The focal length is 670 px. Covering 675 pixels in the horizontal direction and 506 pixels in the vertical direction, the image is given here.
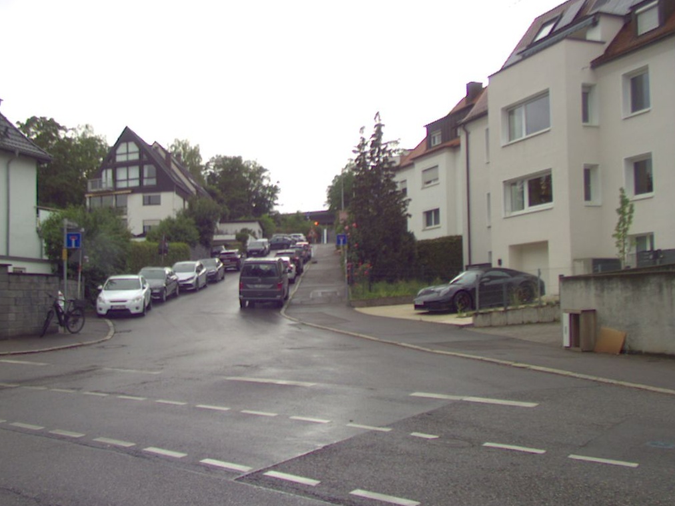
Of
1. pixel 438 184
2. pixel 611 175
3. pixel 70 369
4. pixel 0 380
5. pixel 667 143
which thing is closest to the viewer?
pixel 0 380

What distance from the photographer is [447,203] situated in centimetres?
4568

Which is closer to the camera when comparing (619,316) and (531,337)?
(619,316)

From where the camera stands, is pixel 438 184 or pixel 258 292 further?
pixel 438 184

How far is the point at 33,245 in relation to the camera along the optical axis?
29.1 meters

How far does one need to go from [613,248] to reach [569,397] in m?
19.8

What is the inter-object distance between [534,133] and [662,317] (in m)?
16.9

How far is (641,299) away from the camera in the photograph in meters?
13.4

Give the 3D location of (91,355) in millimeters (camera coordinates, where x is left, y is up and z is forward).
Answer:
(5463, -2220, 14136)

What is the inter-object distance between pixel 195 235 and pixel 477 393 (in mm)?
41498

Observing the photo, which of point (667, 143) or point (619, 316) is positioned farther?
point (667, 143)

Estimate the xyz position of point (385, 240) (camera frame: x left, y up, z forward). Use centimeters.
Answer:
(-211, 55, 3215)

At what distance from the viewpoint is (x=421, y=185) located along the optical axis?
4835 cm

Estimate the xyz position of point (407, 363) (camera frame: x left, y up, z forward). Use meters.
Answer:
(-1.20, -1.91, 12.17)

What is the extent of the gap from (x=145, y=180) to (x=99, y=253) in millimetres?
42724

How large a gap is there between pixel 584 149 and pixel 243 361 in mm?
19076

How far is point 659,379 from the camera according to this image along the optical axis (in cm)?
979

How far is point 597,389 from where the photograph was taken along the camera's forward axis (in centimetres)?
907

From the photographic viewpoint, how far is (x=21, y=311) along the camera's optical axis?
16.7 meters

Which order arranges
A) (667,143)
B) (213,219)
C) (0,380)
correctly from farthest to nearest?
(213,219) → (667,143) → (0,380)

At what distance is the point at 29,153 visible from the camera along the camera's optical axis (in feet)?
93.5

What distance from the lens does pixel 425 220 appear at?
48.2 metres

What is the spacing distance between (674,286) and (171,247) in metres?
32.8
